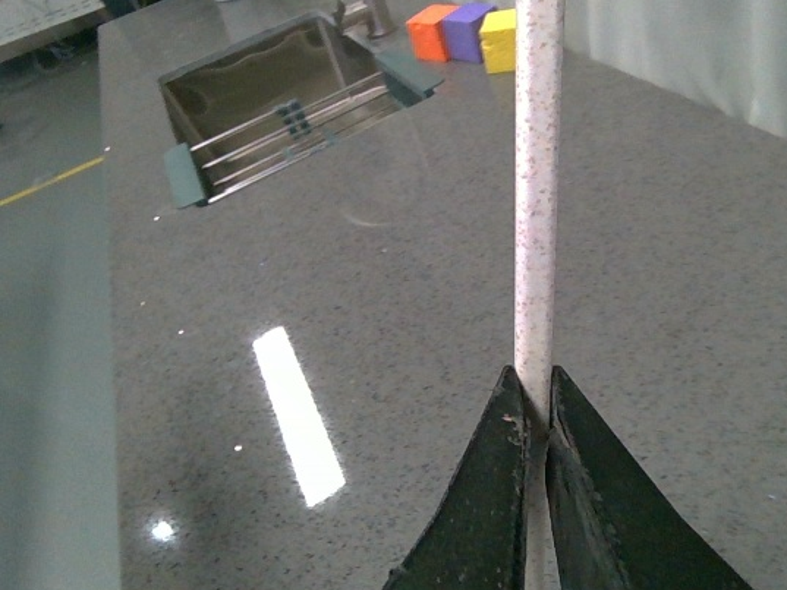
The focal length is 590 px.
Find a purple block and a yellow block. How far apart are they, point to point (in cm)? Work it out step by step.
Purple block: at (460, 25), depth ≈ 82.3 cm
Yellow block: at (496, 32), depth ≈ 76.8 cm
Difference in the image plane ≈ 5.7 cm
Depth difference = 82.3 − 76.8 = 5.5 cm
Distance = √(difference in the image plane² + depth difference²) = √(5.7² + 5.5²) = 7.9 cm
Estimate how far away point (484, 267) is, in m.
0.519
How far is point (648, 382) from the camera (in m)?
0.392
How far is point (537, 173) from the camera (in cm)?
8.6
